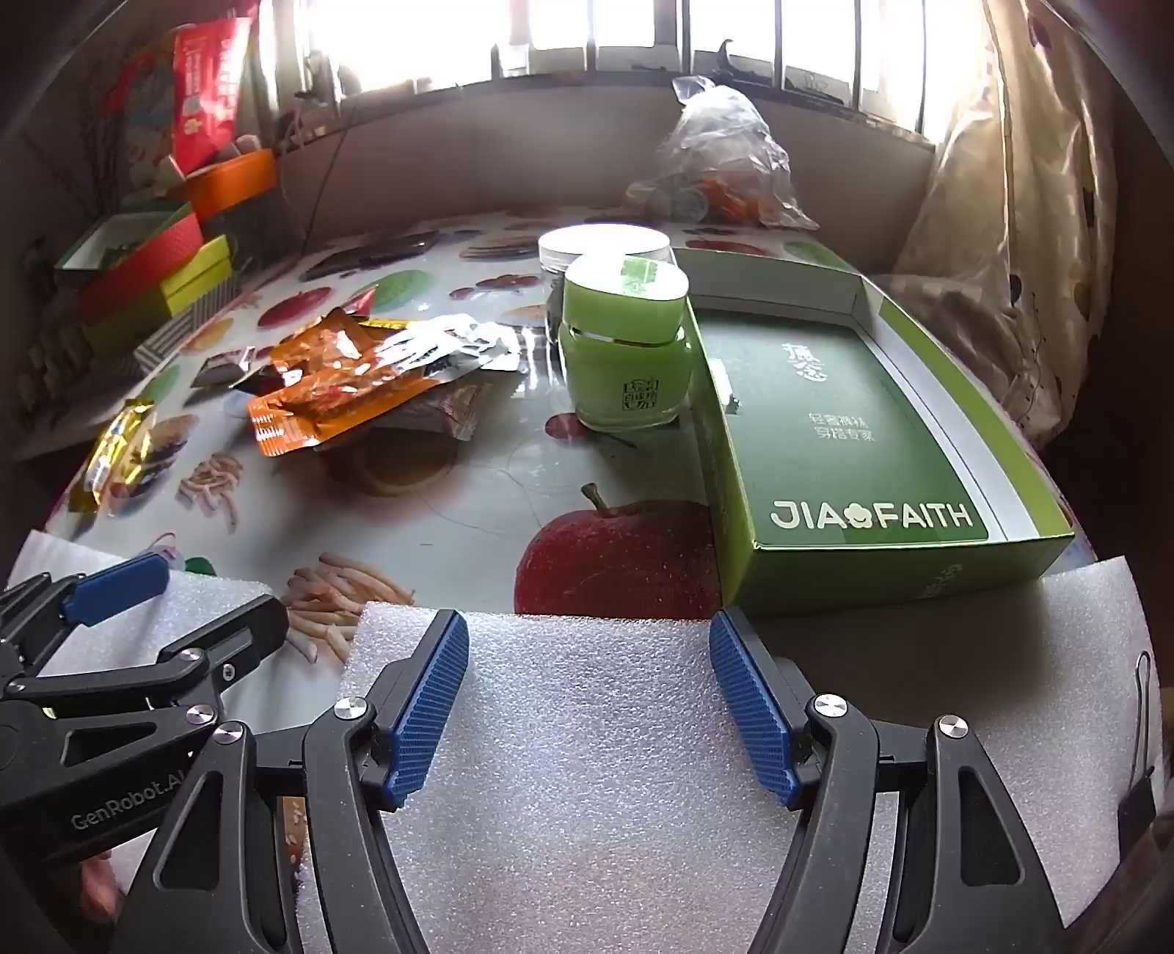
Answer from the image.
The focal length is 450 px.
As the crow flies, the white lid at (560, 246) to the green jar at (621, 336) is 0.086 m.
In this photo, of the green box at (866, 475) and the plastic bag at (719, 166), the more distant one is the plastic bag.
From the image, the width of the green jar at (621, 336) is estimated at 0.049 m.
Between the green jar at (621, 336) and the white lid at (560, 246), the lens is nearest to the green jar.
